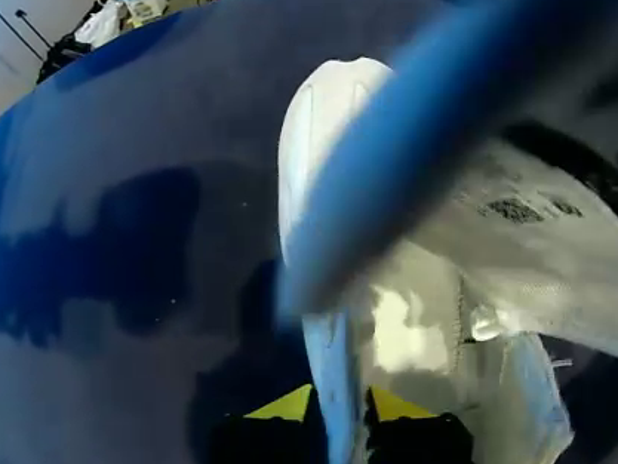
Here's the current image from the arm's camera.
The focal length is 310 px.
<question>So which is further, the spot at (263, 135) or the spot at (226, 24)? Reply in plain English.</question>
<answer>Of the spot at (263, 135) and the spot at (226, 24), the more distant from the viewpoint is the spot at (226, 24).</answer>
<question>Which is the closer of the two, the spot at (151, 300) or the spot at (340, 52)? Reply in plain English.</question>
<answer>Of the spot at (151, 300) and the spot at (340, 52), nearest the camera position is the spot at (151, 300).</answer>
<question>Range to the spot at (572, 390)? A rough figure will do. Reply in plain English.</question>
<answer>In camera coordinates, the spot at (572, 390) has a depth of 0.14 metres.</answer>
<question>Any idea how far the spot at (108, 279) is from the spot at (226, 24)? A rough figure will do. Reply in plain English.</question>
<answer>Straight-line distance, the spot at (108, 279) to the spot at (226, 24): 0.24 metres.</answer>
